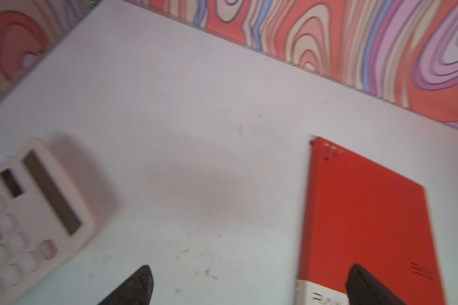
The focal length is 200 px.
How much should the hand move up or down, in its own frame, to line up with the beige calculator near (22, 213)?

Down by 0.034 metres.

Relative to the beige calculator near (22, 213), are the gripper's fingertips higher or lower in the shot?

Lower.

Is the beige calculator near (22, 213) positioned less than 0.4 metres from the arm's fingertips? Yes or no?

Yes.

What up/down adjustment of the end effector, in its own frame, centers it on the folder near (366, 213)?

Down by 0.118 metres.

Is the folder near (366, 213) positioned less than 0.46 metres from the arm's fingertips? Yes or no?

Yes.

